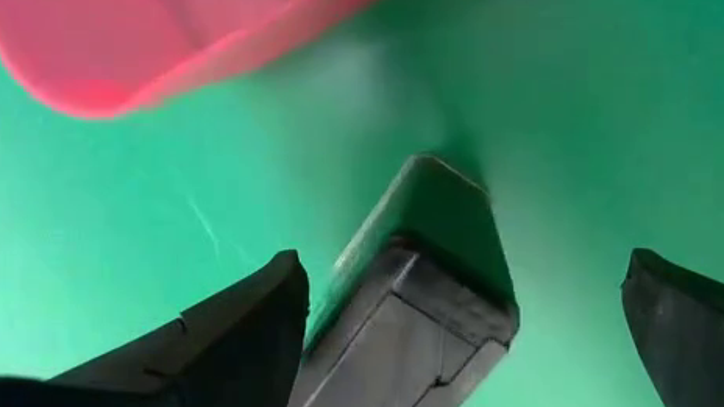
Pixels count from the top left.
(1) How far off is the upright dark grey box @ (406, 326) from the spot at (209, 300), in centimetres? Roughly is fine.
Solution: 4 cm
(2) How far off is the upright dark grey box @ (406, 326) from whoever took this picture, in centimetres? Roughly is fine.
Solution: 10 cm
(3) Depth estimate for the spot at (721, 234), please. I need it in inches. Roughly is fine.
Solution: 6 in
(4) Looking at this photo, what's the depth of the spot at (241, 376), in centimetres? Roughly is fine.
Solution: 8 cm
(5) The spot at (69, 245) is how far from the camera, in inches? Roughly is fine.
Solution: 8 in
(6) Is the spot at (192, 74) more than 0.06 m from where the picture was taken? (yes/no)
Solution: Yes
